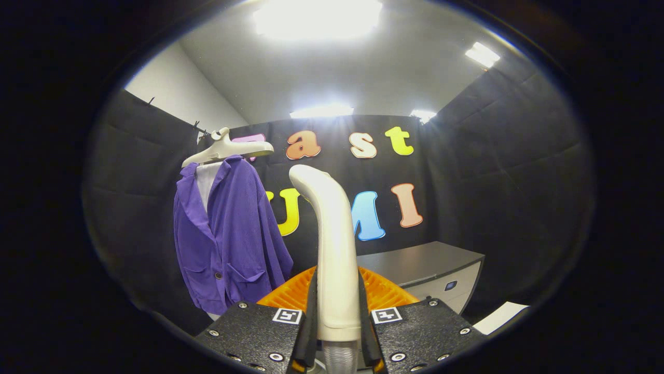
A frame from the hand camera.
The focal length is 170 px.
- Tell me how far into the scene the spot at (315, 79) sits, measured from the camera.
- 1052 mm
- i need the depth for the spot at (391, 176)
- 788 mm
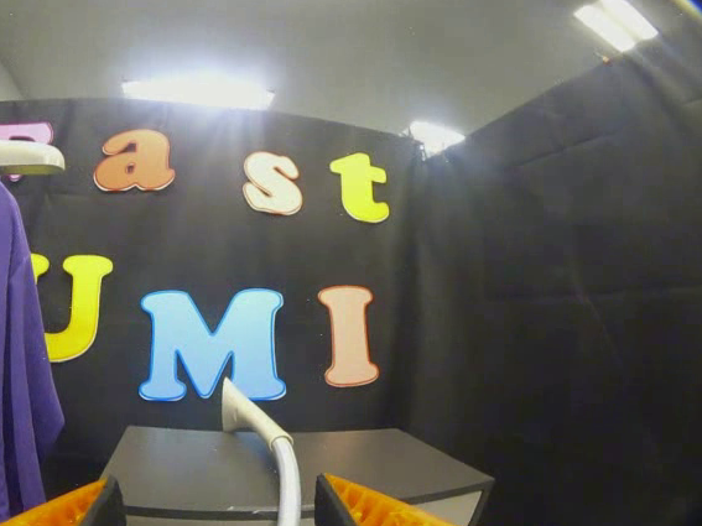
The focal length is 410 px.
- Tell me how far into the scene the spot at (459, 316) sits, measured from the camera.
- 1122 mm
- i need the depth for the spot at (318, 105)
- 3194 mm
